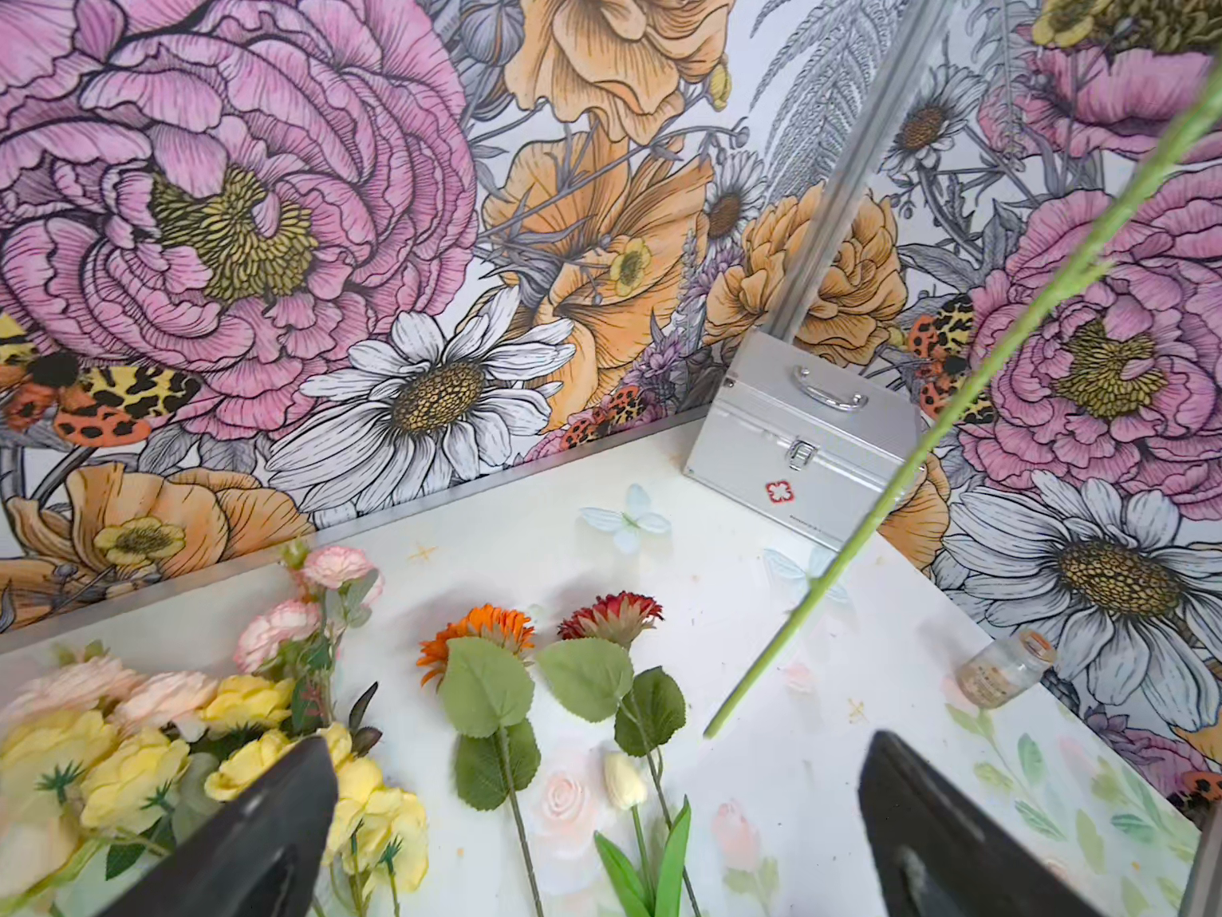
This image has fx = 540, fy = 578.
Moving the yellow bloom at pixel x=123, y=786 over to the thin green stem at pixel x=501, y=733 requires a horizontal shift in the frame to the right.
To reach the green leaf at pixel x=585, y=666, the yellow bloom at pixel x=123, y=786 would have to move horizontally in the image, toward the right.
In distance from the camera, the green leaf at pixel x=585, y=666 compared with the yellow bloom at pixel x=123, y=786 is farther.
